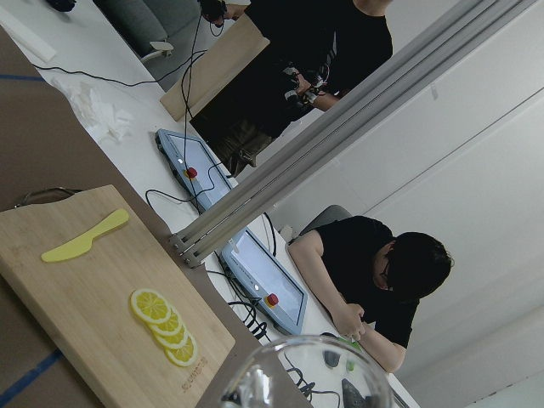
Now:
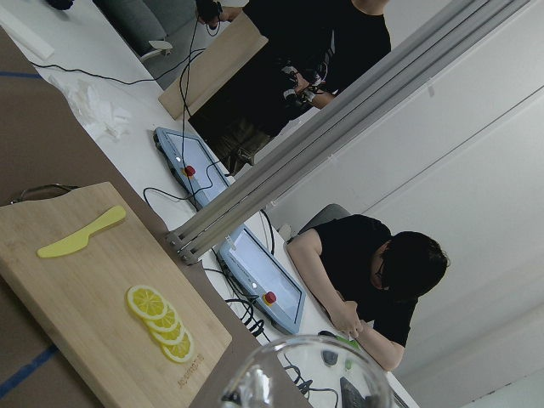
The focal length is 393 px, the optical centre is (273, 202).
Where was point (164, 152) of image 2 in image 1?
[166, 154]
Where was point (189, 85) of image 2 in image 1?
[190, 86]
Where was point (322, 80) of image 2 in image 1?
[324, 81]
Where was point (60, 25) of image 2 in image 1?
[62, 26]
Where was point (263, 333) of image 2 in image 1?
[265, 335]
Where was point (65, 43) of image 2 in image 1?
[66, 45]
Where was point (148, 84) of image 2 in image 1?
[149, 86]
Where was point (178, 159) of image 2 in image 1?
[180, 161]
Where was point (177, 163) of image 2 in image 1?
[179, 165]
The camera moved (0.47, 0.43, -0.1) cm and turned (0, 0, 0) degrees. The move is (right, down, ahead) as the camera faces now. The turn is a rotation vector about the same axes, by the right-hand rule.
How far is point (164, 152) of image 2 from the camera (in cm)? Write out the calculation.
Same point in image 1: (166, 154)
Lens distortion: small
With the camera's turn undone = (166, 154) rotated by (0, 0, 0) degrees = (166, 154)
Disparity in x = 166 - 164 = 2 px, too small to triangulate
Depth by eye ≈ 110.3 cm
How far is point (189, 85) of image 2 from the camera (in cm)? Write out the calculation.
Same point in image 1: (190, 86)
Lens distortion: small
With the camera's turn undone = (190, 86) rotated by (0, 0, 0) degrees = (190, 86)
Disparity in x = 190 - 189 = 1 px, too small to triangulate
Depth by eye ≈ 126.6 cm
